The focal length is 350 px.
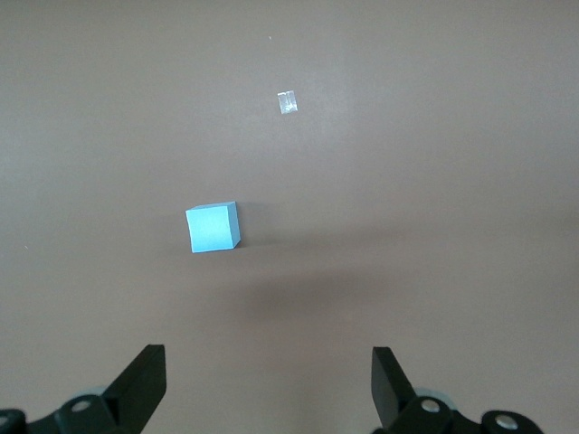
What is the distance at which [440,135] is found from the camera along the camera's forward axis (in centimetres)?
52.0

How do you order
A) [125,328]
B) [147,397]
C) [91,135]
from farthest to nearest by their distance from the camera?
[125,328], [91,135], [147,397]

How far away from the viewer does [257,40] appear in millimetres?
502

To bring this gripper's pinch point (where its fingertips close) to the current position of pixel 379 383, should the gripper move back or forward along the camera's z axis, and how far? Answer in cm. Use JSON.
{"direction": "back", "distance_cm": 2.7}

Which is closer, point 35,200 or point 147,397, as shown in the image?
point 147,397

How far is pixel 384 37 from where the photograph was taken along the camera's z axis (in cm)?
49.7

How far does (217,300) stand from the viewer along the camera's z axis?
1.896 feet

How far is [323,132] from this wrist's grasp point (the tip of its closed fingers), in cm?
41.3

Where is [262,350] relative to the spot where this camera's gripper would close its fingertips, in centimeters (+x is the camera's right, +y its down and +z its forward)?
(-4.0, 15.7, 42.8)

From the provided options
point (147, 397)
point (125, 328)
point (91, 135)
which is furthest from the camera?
point (125, 328)

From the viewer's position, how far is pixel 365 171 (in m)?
0.533

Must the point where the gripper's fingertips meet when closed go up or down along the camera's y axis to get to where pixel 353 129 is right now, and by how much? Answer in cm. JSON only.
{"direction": "up", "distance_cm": 19.8}

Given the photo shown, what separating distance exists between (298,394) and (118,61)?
607 mm

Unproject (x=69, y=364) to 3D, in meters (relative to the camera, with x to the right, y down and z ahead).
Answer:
(-0.390, 0.252, 0.607)

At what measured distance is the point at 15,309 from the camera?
1.937ft

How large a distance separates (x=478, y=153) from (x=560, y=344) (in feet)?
1.153

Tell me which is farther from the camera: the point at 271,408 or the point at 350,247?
the point at 271,408

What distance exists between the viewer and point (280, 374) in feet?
1.965

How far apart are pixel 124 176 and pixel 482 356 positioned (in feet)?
2.144

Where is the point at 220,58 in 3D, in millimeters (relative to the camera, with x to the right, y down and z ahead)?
(-105, -237, 508)

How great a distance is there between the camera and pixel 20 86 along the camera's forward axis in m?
0.522

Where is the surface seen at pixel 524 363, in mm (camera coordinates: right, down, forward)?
(390, 241, 584)

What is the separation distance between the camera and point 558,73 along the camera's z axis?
500mm

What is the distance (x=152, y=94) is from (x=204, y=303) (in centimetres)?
33.7

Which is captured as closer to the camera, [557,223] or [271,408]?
[557,223]

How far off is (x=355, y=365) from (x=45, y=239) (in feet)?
1.817

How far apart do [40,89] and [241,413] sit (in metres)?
0.618
